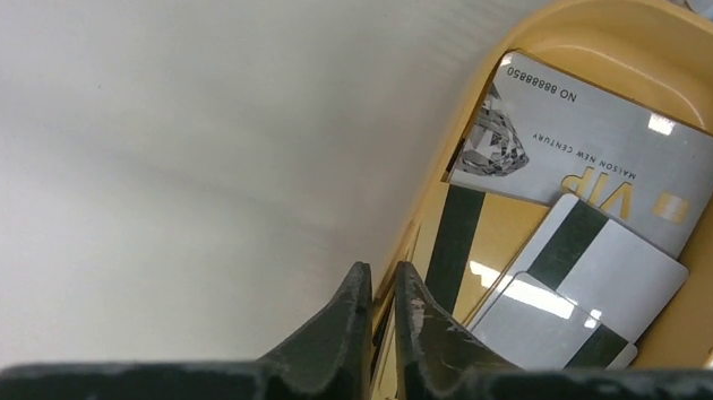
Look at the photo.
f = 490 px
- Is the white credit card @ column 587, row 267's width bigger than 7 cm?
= no
